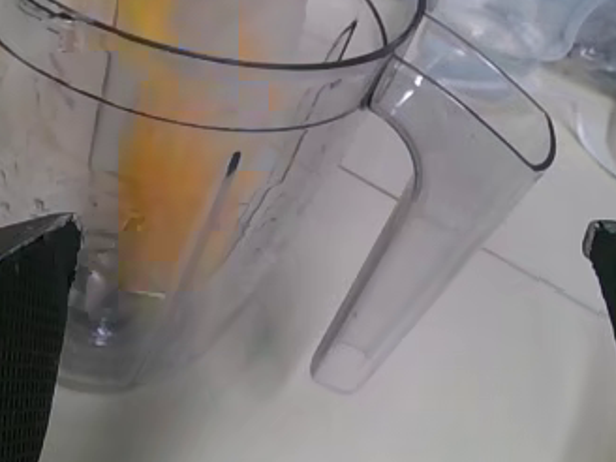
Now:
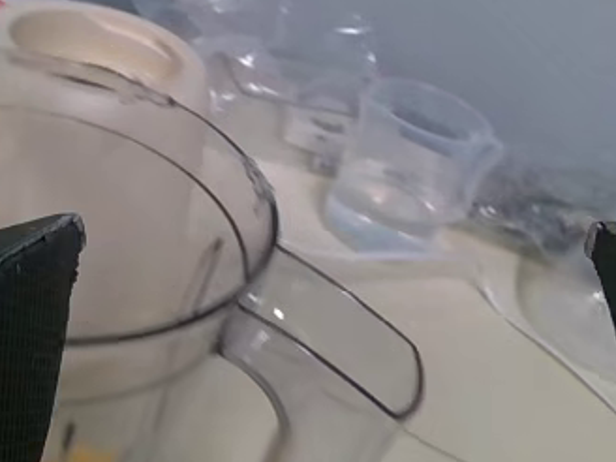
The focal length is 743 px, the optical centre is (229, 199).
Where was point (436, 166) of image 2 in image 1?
[537, 5]
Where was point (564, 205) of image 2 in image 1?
out of view
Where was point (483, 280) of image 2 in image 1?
[574, 121]
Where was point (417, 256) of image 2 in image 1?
[512, 91]
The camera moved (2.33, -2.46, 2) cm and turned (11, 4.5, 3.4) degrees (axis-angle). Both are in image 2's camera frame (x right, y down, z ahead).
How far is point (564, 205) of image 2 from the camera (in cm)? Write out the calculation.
Same point in image 1: out of view, so can't triangulate
Depth ~ 59.3 cm
